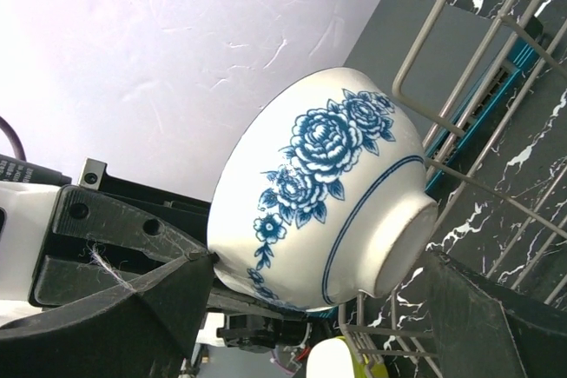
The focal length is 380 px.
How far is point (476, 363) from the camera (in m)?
0.095
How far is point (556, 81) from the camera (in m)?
0.376
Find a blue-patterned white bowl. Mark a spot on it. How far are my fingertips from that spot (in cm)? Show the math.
Where the fingertips would meet: pixel (315, 257), depth ≈ 14.9 cm
Blue-patterned white bowl: pixel (322, 215), depth ≈ 13.2 cm
Ahead = object depth - fingertip depth = 13.2 - 14.9 = -1.7 cm
Right of the fingertips ≈ 0.4 cm
Down from the fingertips ≈ -1.7 cm
Distance = sqrt(ahead^2 + right^2 + down^2) = sqrt((-1.7)^2 + 0.4^2 + (-1.7)^2) = 2.4 cm
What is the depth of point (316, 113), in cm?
13.8
